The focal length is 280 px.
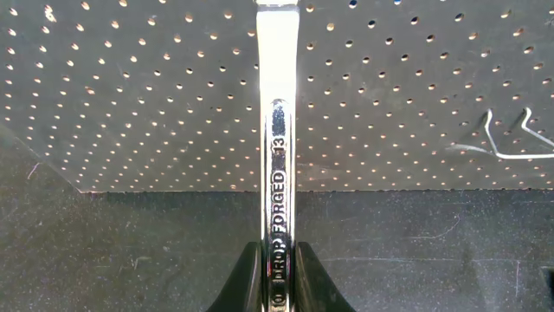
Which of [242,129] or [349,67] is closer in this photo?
[349,67]

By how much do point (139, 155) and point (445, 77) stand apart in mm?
287

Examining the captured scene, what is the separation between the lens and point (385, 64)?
19.7 centimetres

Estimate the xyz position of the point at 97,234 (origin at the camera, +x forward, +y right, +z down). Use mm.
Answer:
(334, -209, 93)

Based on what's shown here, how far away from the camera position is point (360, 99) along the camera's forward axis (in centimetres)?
22.2

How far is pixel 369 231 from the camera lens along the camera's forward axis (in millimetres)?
300

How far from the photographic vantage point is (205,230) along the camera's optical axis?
321mm

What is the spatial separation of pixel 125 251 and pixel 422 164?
336mm

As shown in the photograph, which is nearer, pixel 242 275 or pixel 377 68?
pixel 242 275

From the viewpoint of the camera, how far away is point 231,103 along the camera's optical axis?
0.766 ft

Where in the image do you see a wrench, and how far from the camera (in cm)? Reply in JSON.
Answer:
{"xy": [277, 165], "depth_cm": 8.3}

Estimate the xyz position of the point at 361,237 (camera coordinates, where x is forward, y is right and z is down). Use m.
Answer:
(0.297, 0.096, 0.085)

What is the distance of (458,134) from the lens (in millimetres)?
245

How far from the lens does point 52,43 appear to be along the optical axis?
200mm

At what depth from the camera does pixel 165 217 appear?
0.335 meters

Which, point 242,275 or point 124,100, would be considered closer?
point 242,275

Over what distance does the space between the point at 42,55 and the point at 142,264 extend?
0.222 m

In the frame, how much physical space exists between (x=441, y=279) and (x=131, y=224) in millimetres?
341
